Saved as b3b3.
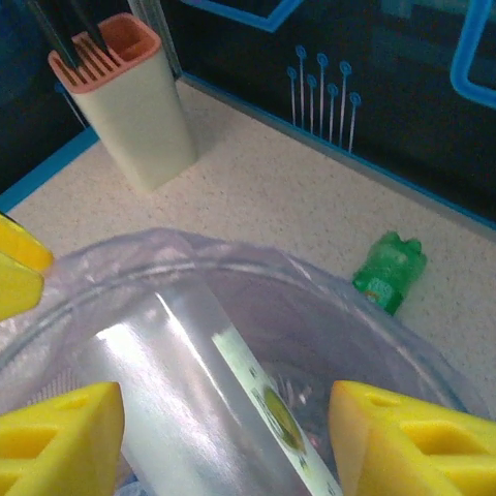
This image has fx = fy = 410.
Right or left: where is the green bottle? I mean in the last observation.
right
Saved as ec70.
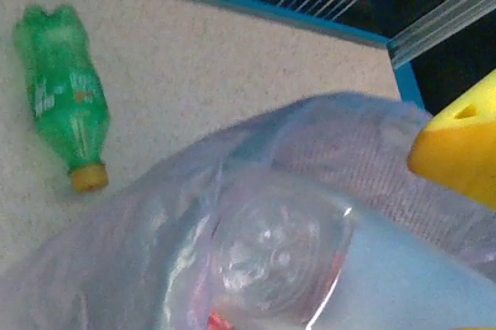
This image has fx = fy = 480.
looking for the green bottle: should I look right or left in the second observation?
left
